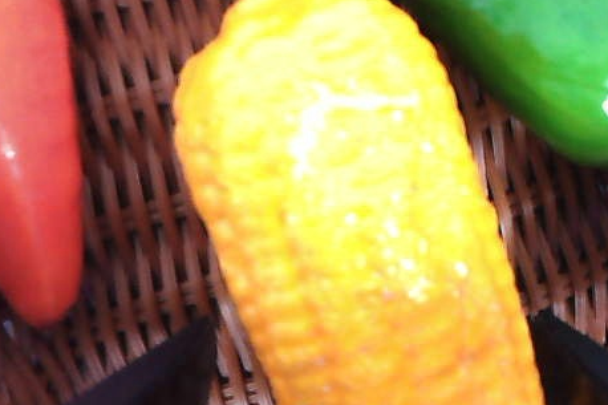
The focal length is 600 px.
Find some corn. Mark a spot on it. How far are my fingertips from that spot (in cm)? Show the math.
Where the fingertips would meet: pixel (381, 330), depth ~ 12.3 cm
Corn: pixel (353, 250), depth ~ 8.8 cm
Forward = object depth - fingertip depth = 8.8 - 12.3 = -3.5 cm
Right of the fingertips ~ -0.4 cm
Down from the fingertips ~ -2.0 cm
Straight-line distance = sqrt(forward**2 + right**2 + down**2) = sqrt((-3.5)**2 + (-0.4)**2 + (-2.0)**2) = 4.1 cm
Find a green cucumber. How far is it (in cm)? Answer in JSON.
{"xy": [527, 12], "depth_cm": 10.7}
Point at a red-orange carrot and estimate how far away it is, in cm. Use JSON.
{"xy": [1, 105], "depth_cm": 10.6}
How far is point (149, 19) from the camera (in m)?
0.134
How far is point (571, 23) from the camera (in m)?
0.105
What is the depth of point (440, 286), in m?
0.091
